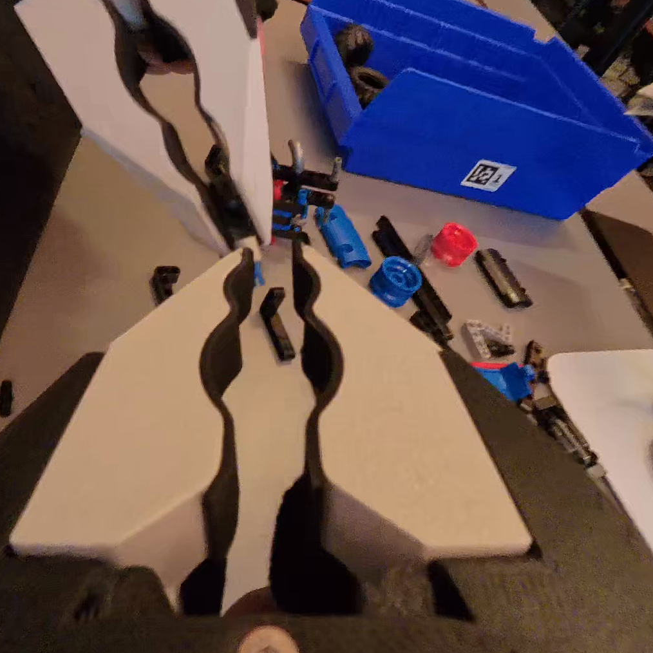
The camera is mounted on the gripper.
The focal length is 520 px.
What distance is the tabletop @ (97,259) from the camera at? -> 28.5 cm
what depth is the spot at pixel (122,298) at -> 27.7 cm
What depth would a depth sensor at the camera report for the spot at pixel (564,189)? -> 51.8 cm
4.7 cm: is the spot at pixel (511,507) farther than that from the camera? True or false? -> true
